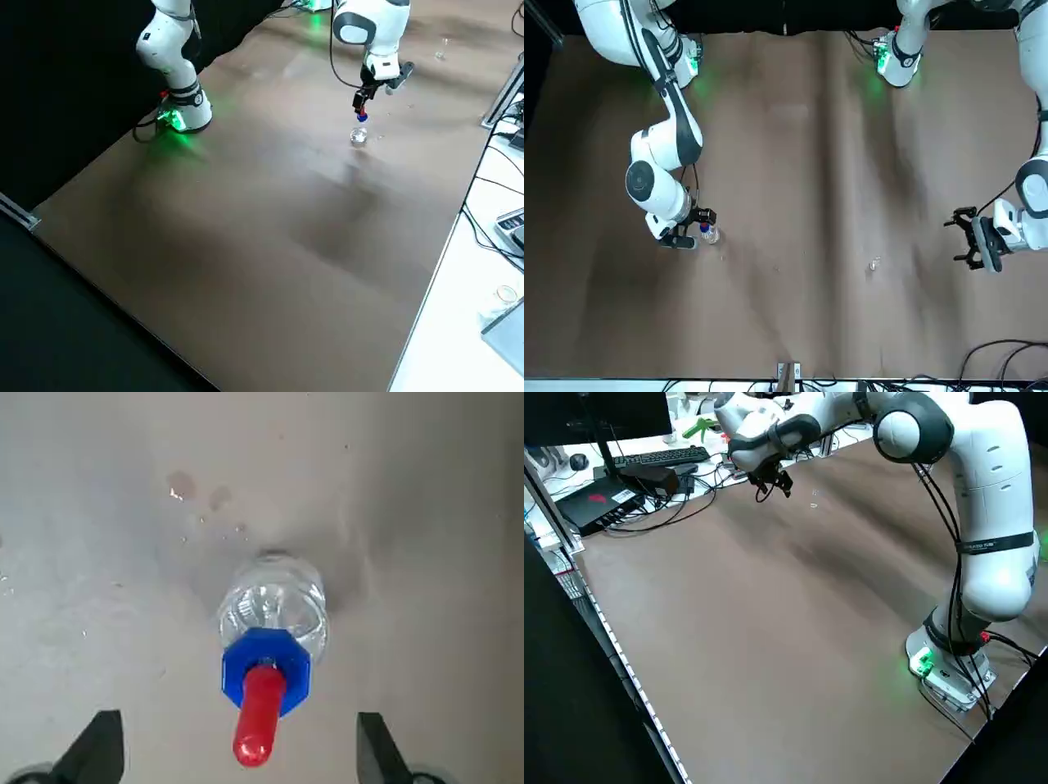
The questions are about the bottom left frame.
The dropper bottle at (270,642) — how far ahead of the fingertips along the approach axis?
29 mm
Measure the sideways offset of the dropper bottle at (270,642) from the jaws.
9 mm right
